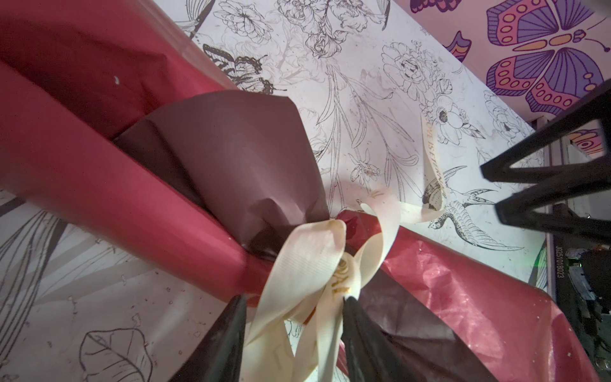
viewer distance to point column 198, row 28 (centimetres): 21.8
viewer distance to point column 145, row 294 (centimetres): 13.2
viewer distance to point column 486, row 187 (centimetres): 28.5
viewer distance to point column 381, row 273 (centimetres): 11.9
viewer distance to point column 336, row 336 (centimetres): 8.4
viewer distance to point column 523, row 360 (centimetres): 13.6
